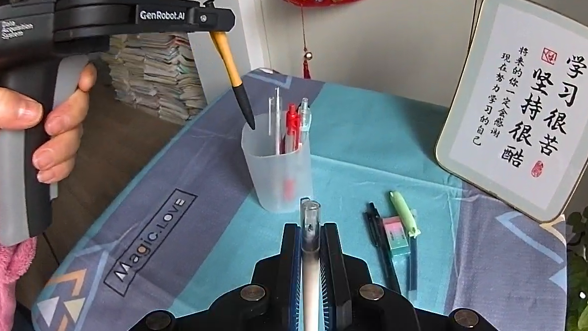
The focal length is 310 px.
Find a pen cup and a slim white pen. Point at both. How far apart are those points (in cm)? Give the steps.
Pen cup: pixel (281, 178), depth ≈ 31.5 cm
Slim white pen: pixel (312, 288), depth ≈ 12.3 cm
Gap across the image ≈ 4.3 cm
Depth gap = 31.5 − 12.3 = 19.2 cm
Total distance = √(gap across the image² + depth gap²) = √(4.3² + 19.2²) = 19.7 cm
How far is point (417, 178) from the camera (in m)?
0.375
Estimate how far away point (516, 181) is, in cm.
31.6
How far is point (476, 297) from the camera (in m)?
0.255
